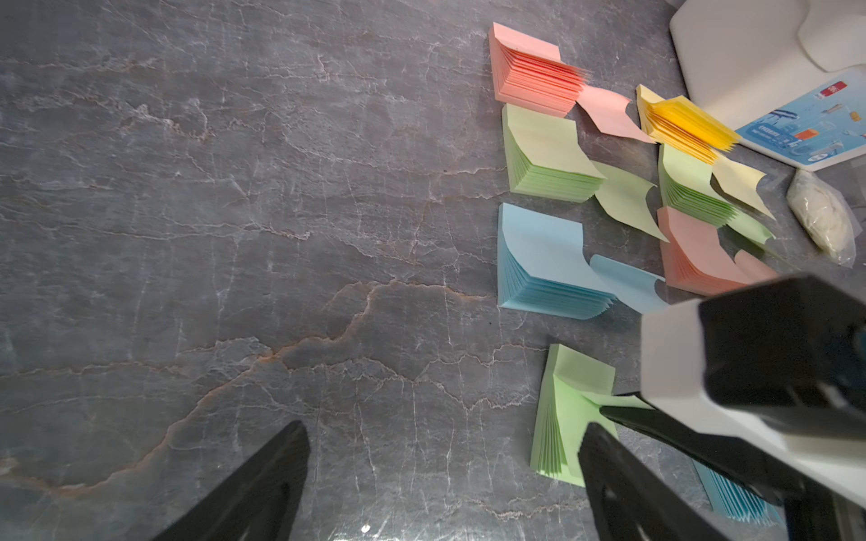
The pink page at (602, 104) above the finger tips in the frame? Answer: Yes.
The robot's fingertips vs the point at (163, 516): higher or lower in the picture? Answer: The robot's fingertips are higher in the picture.
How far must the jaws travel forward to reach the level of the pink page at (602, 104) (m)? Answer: The pink page at (602, 104) lies ahead of the gripper tips, along the gripper axis, by 0.293 m.
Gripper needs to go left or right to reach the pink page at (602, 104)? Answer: The pink page at (602, 104) is positioned to the gripper's right.
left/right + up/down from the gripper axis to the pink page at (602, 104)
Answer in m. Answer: The in-plane displacement from the gripper axis to the pink page at (602, 104) amounts to 0.172 m right and 0.089 m up.
